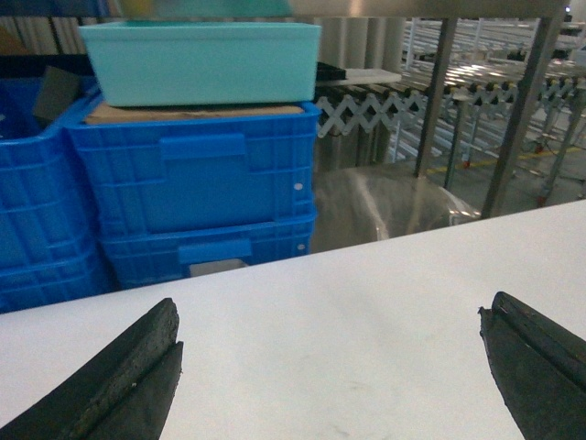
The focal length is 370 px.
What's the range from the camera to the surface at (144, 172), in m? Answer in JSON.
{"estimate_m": 0.475}
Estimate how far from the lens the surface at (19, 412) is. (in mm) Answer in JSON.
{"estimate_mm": 348}
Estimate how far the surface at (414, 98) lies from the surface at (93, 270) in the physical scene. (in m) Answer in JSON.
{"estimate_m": 1.428}
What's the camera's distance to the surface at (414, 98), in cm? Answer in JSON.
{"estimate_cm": 155.4}
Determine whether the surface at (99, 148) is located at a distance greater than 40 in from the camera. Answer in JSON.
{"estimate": false}
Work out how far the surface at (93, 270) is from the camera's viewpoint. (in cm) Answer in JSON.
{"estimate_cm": 50.1}
